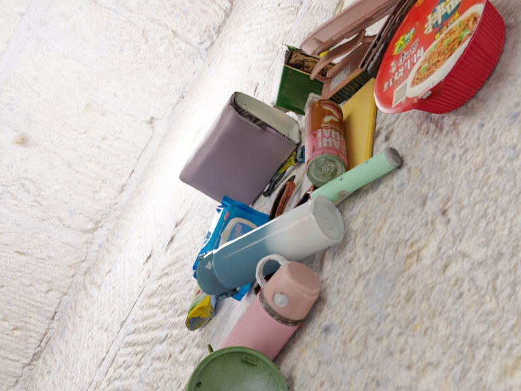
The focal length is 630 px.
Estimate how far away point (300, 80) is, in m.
1.03
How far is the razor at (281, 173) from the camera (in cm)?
108.2
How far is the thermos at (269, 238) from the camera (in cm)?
82.1
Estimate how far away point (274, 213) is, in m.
0.92
